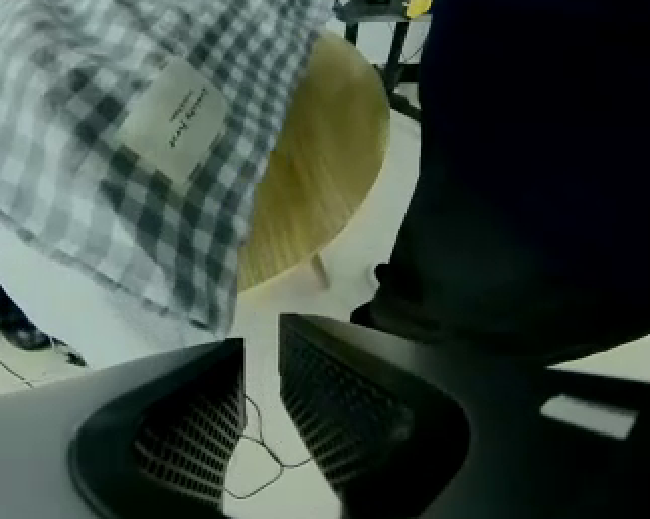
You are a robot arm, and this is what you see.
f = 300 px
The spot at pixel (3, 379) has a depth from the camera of 73cm.
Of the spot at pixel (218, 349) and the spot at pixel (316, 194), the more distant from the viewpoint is the spot at pixel (316, 194).
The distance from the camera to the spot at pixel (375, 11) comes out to 66cm.
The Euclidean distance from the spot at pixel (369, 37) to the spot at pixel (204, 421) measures 170cm.
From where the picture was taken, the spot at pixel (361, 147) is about 32cm away.
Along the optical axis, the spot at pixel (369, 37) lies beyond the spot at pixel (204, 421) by 120cm.
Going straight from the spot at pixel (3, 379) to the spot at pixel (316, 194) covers 130cm.
